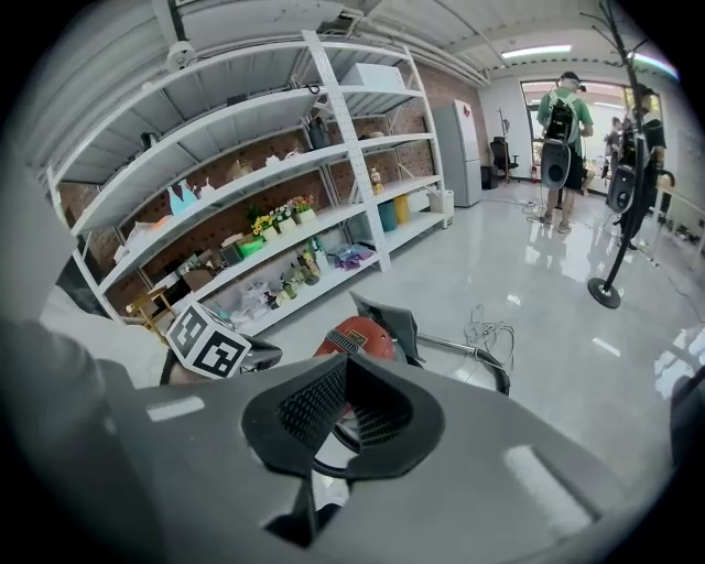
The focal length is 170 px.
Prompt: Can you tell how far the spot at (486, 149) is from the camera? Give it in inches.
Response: I'd estimate 112.7 inches.

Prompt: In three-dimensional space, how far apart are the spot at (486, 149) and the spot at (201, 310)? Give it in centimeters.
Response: The distance is about 555.2 centimeters.

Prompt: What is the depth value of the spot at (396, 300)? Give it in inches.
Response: Approximately 43.0 inches.

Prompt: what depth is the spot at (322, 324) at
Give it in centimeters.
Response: Somewhere near 110.4 centimeters.

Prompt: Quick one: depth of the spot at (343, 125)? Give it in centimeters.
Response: About 80.8 centimeters from the camera.

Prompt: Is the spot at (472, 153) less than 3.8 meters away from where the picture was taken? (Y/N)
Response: Y

